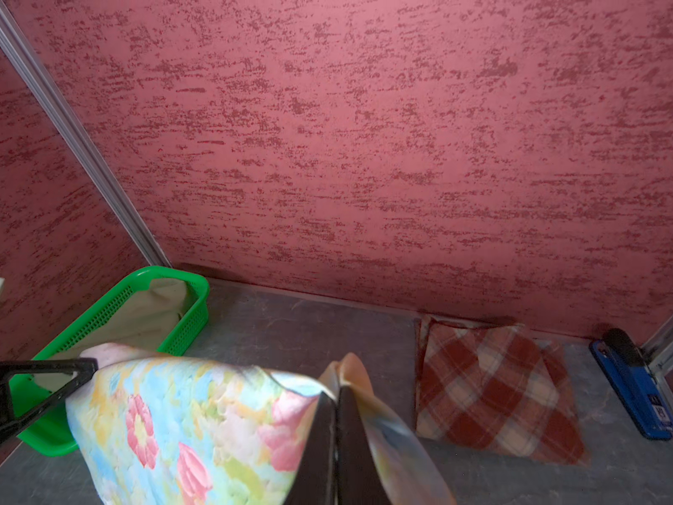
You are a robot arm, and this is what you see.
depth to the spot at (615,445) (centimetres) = 45.1
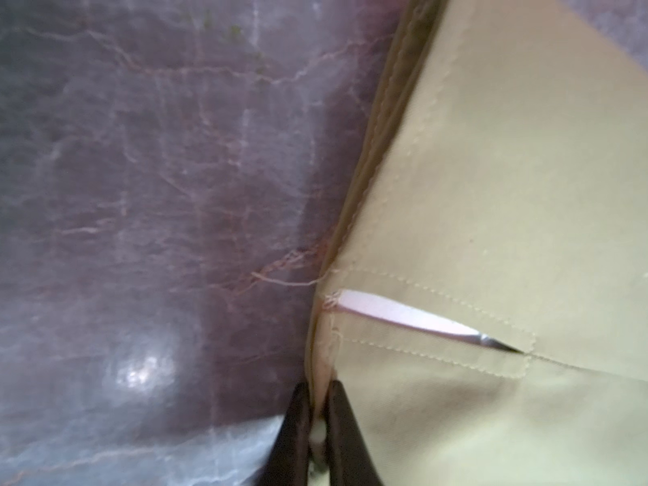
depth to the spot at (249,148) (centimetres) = 8.0
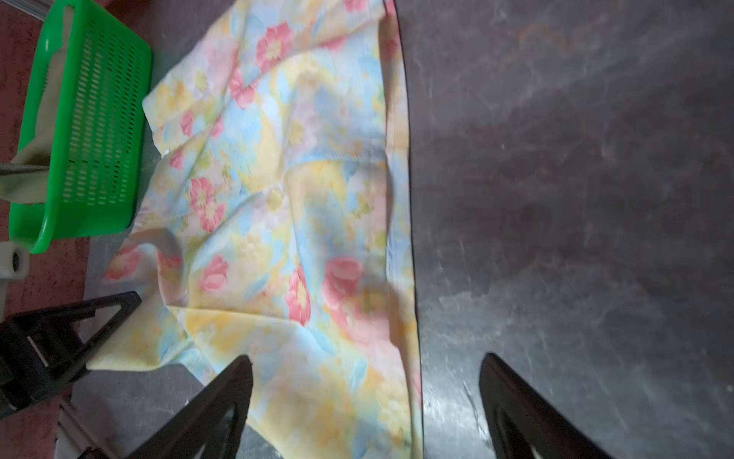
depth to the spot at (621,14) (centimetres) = 13.8
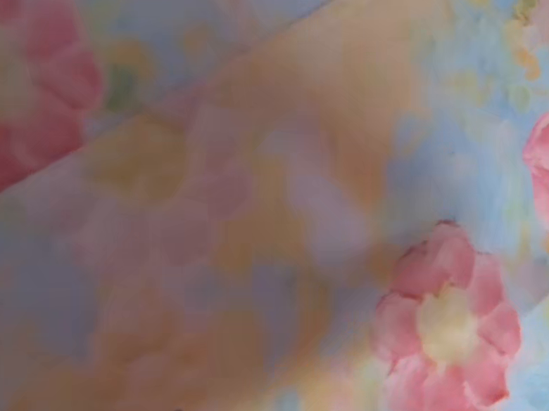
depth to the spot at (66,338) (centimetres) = 13.7
